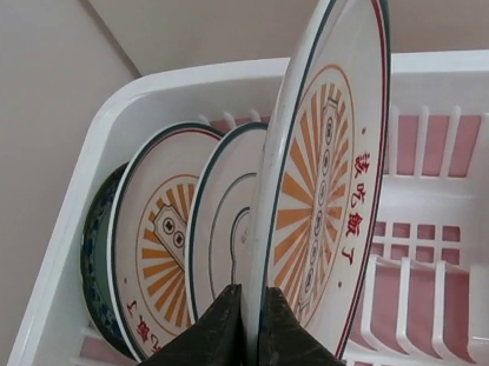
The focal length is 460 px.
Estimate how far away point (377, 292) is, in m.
0.338
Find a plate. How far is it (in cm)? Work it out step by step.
Position in the image: (160, 179)
Edges: (135, 358), (174, 124)
Apparent size = √((174 − 135)² + (358 − 124)²) = 237 px
Actual size ≈ 14.0 cm
Distance from the camera = focal length × actual size / apparent size = 460 × 14.0 / 237 = 27.2 cm
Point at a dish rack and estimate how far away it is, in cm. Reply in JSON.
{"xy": [487, 277], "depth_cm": 31.0}
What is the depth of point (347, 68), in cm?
19.4
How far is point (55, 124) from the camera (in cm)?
42.8
